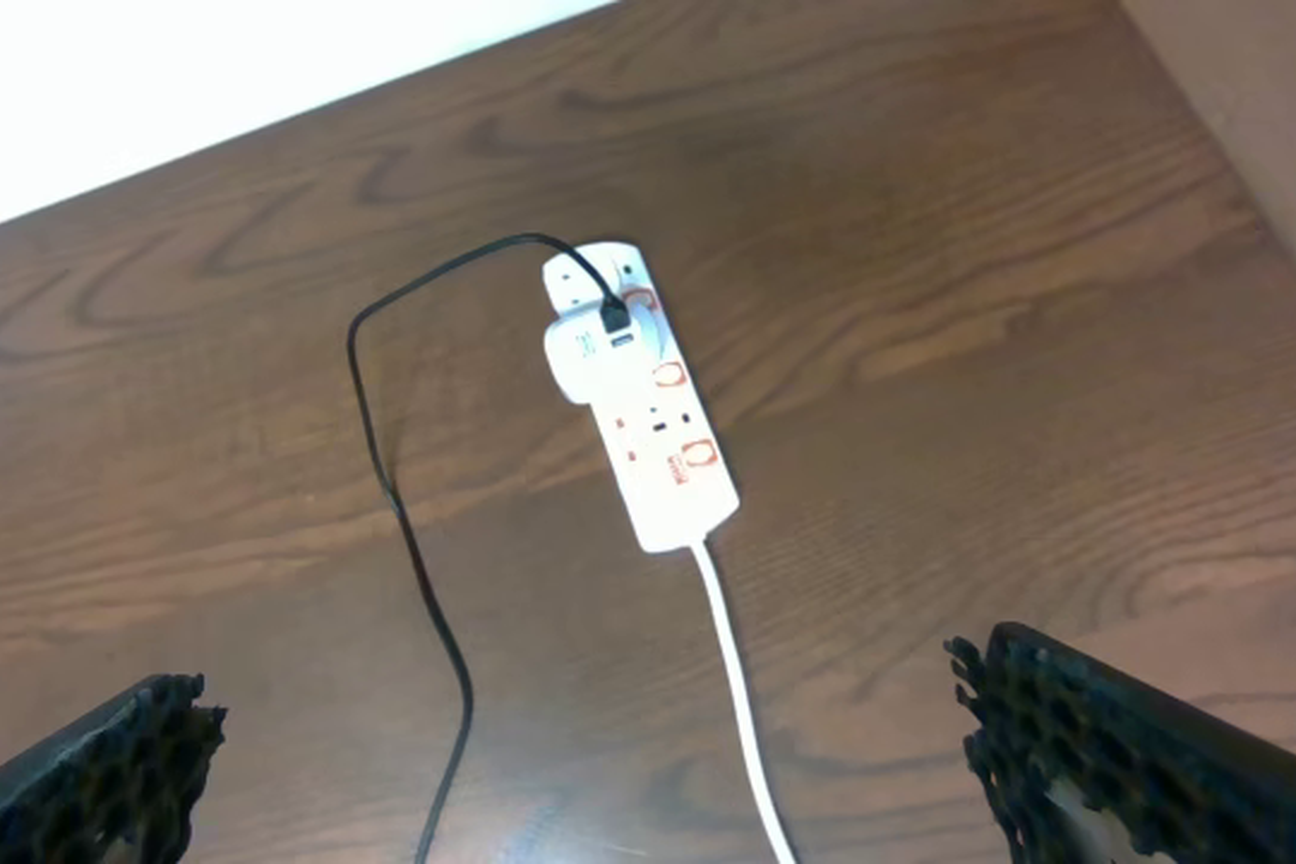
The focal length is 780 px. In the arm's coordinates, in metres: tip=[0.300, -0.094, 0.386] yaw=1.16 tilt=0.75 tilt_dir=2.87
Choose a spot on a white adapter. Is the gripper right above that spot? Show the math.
White adapter: pixel (620, 370)
Where the gripper would land: (639, 686)
Gap right in the image ≈ -0.007 m
Gap up in the image ≈ 0.180 m
Image right, in the arm's axes = (cos(yaw), sin(yaw)) = (cos(1.16), sin(1.16)) = (0.399, 0.917)
Image up, in the arm's axes = (-sin(yaw), cos(yaw)) = (-0.917, 0.399)
Move = gap right × image right + gap up × image up = -0.007 × (0.399, 0.917) + 0.180 × (-0.917, 0.399) = (-0.168, 0.065) m
Goal = tip + move = (0.300, -0.094) + (-0.168, 0.065) = (0.132, -0.029) m
Length of the move = √((-0.168)² + 0.065²) = 0.180 m
Lined up (within 0.02 m)? 0.180 ≥ 0.02, so no
